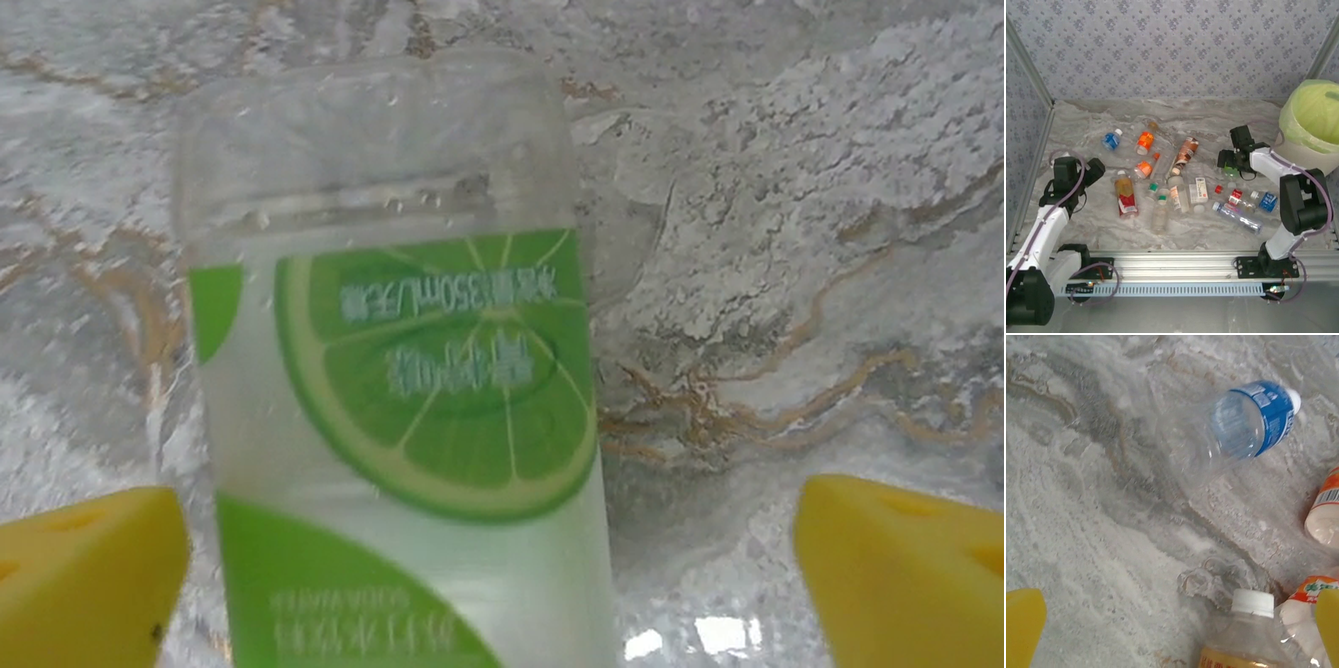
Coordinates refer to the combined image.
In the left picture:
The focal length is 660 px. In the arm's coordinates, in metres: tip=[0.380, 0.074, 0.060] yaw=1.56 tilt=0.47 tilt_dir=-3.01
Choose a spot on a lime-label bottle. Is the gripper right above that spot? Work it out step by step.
Lime-label bottle: at (405, 415)
Spot straight below the gripper: (490, 513)
Error right in the image ≈ -0.009 m
Error up in the image ≈ 0.017 m
Image right, in the arm's axes = (cos(yaw), sin(yaw)) = (cos(1.56), sin(1.56)) = (0.011, 1.000)
Image up, in the arm's axes = (-sin(yaw), cos(yaw)) = (-1.000, 0.011)
Move = error right · image right + error up · image up = -0.009 · (0.011, 1.000) + 0.017 · (-1.000, 0.011) = (-0.017, -0.009) m
Goal = tip + move = (0.380, 0.074) + (-0.017, -0.009) = (0.363, 0.065) m
Length of the move = √((-0.017)² + (-0.009)²) = 0.019 m
Lined up (within 0.02 m)? 0.019 < 0.02, so yes
